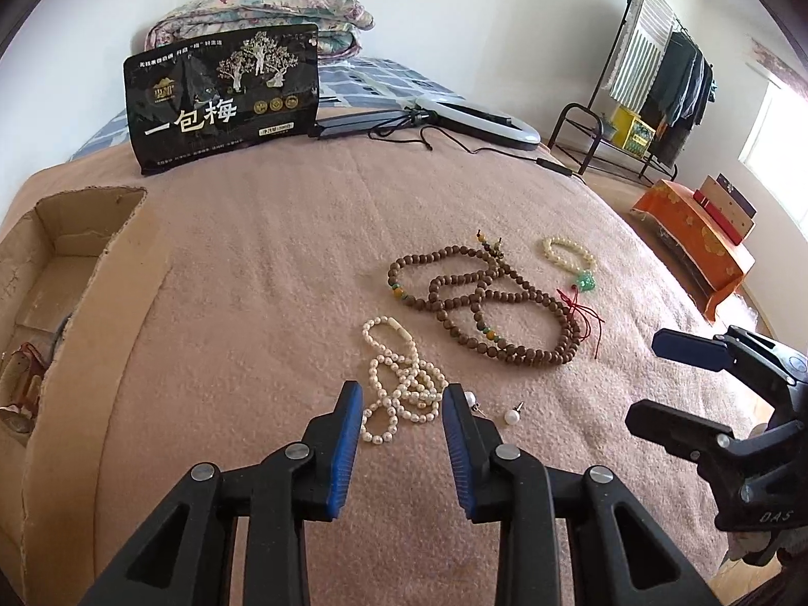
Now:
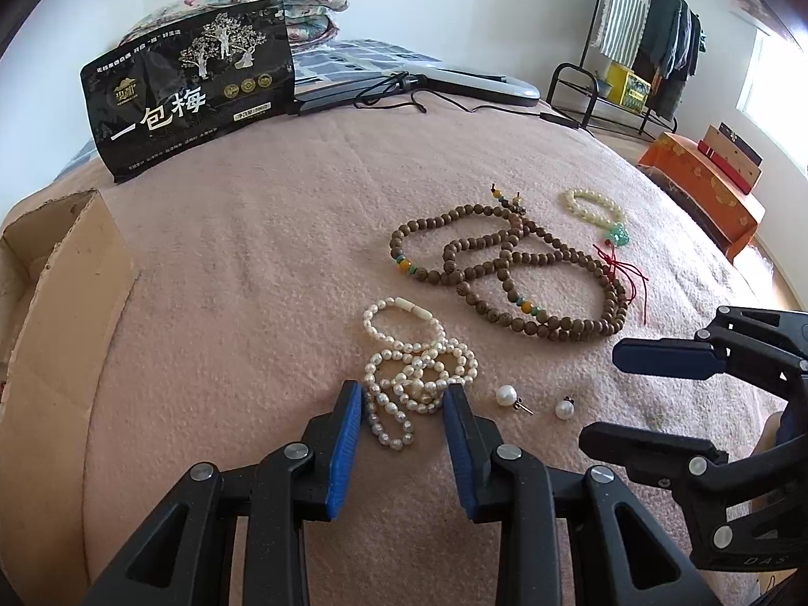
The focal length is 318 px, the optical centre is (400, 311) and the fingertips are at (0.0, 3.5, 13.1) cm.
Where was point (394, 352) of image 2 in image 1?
[386, 358]
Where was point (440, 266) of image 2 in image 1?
[425, 296]
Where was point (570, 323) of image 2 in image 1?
[524, 351]
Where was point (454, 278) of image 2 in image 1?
[436, 306]
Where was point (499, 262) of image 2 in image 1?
[474, 297]
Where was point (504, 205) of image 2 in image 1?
[485, 249]
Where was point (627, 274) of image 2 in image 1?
[584, 316]
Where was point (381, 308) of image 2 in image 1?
[377, 323]
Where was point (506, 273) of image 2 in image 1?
[478, 307]
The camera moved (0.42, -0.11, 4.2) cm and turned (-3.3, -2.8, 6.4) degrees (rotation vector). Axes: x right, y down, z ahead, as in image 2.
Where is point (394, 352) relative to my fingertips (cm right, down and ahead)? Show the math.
Same point in image 1: (386, 358)
Lens distortion: too large to triangulate
Depth by eye ≈ 13.3 cm
Right of the camera = (x − centre x) × depth / focal length = (394 − 400) × 13.3 / 318 = -0.3 cm
Down from the camera = (y − centre y) × depth / focal length = (352 − 311) × 13.3 / 318 = 1.7 cm
From the fingertips = (right, down, depth) − fingertips = (-0.3, 1.7, 13.3) − (0.0, 3.5, 13.1) = (-0.3, -1.8, 0.2) cm
Between the fingers? maybe
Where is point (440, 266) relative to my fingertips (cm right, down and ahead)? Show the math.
Same point in image 1: (425, 296)
Lens distortion: small
With the camera's turn undone = (425, 296) rotated by (3.3, 2.8, -6.4) degrees = (438, 274)
Parallax in y = 274 − 266 = 8 px, too small to triangulate
Depth by eye ≈ 16.7 cm
Right of the camera = (x − centre x) × depth / focal length = (440 − 400) × 16.7 / 318 = 2.1 cm
Down from the camera = (y − centre y) × depth / focal length = (266 − 311) × 16.7 / 318 = -2.4 cm
From the fingertips = (right, down, depth) − fingertips = (2.1, -2.4, 16.7) − (0.0, 3.5, 13.1) = (2.1, -5.9, 3.6) cm
Between the fingers? no
